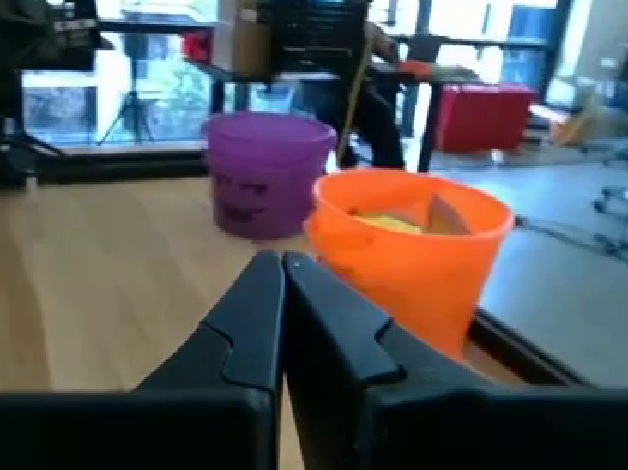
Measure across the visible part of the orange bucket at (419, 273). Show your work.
Actual size: about 12.5 cm
Opposite edges: (312, 214), (485, 281)
Apparent size = sqrt((485 - 312)^2 + (281 - 214)^2) = 186 px
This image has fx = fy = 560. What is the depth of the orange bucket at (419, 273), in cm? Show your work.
Depth = focal length * actual size / apparent size = 560 * 12.5 / 186 = 37.6 cm
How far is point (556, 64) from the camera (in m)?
4.937
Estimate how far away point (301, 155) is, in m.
0.572
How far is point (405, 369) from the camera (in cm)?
6.2
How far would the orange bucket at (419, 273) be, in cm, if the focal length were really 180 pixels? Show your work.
Depth = focal length * actual size / apparent size = 180 * 12.5 / 186 = 12.1 cm
